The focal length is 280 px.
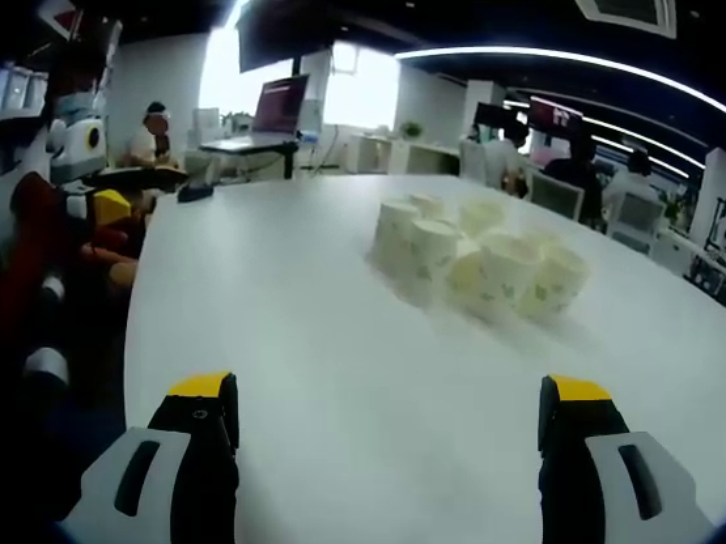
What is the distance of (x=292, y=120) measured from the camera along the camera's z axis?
820mm

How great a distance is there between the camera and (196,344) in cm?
21.2

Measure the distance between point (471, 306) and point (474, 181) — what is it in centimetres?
212.2

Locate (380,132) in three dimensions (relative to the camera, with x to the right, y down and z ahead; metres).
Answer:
(0.274, -2.491, 4.517)

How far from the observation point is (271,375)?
7.85 inches

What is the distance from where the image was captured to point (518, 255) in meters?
0.261

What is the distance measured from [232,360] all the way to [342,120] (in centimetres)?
489.2

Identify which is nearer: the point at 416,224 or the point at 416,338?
the point at 416,338

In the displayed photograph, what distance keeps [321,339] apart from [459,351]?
0.128 meters

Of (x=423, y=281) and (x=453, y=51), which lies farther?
(x=453, y=51)

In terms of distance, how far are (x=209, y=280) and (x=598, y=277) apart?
2.133 feet

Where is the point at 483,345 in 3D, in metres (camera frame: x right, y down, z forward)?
(0.116, 0.074, 0.246)

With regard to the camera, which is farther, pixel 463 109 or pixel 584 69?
pixel 463 109

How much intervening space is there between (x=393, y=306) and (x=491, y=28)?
4.357m

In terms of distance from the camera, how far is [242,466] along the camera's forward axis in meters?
0.130

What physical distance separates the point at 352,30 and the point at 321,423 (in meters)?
5.260

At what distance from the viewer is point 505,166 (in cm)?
185.7

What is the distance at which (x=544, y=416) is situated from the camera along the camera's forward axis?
0.079m

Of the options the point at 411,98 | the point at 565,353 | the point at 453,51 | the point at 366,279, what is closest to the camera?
the point at 565,353

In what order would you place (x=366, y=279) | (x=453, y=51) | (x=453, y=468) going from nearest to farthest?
(x=453, y=468)
(x=366, y=279)
(x=453, y=51)

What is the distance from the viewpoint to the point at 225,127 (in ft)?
6.365

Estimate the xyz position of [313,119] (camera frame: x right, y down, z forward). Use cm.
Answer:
(-85.9, -247.4, 400.3)

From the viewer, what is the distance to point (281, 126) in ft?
2.822
